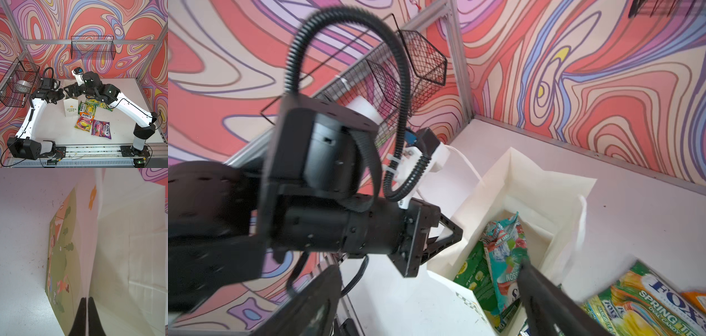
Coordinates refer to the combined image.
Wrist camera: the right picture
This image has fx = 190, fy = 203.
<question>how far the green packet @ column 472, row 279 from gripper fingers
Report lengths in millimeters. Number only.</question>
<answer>324</answer>
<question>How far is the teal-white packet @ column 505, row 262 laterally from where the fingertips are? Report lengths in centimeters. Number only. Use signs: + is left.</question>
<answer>-14.5</answer>
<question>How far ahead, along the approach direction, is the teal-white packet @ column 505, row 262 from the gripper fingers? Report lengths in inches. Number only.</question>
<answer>6.5</answer>
